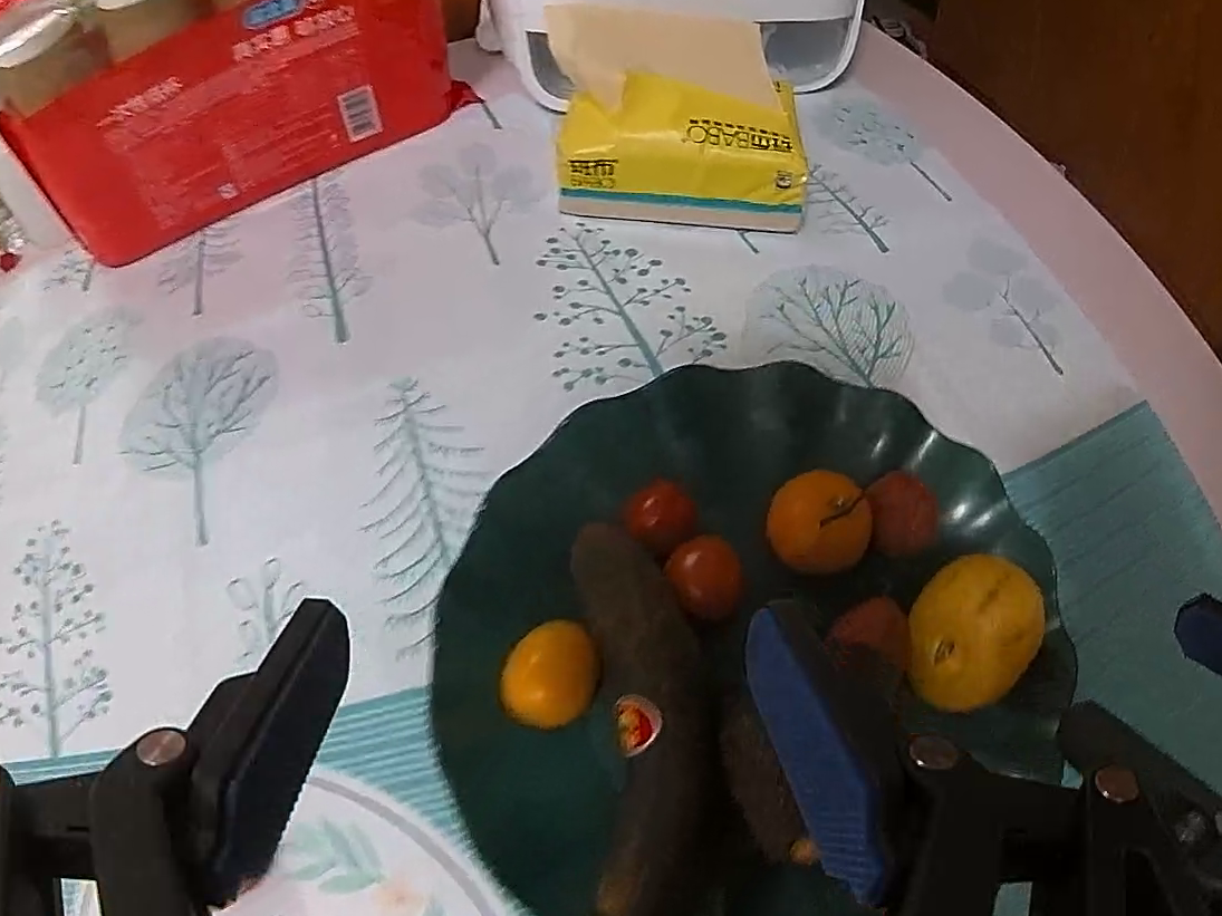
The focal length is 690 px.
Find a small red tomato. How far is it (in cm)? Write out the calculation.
Pixel: (701, 568)
Edges: (689, 540), (726, 616)
Size in pixels = sqrt((726 - 689)^2 + (616 - 540)^2) = 85 px
Real size ≈ 2.9 cm
Distance from the camera = focal length * real size / size in pixels = 690 * 2.9 / 85 = 23.5 cm
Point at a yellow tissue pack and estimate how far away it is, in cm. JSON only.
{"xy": [676, 155], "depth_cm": 32.3}
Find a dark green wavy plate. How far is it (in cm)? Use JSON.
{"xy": [725, 432], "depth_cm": 26.9}
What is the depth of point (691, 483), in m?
0.27
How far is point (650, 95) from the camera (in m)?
0.32
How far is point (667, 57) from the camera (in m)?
0.33
